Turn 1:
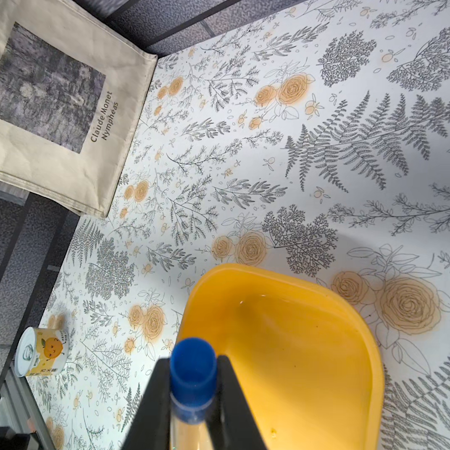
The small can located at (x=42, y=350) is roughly 9 centimeters across.
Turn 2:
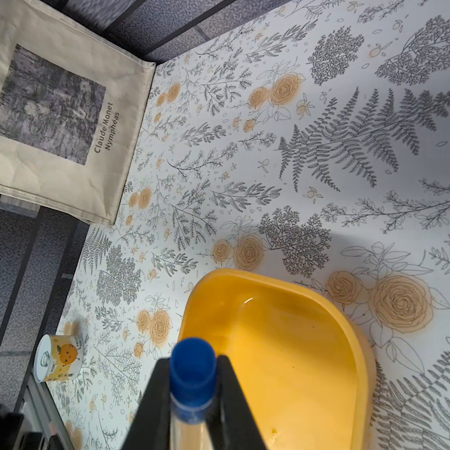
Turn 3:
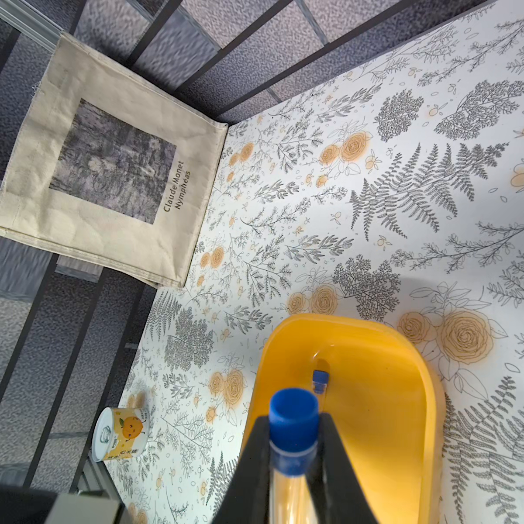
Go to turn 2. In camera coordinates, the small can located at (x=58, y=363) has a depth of 49 centimeters.
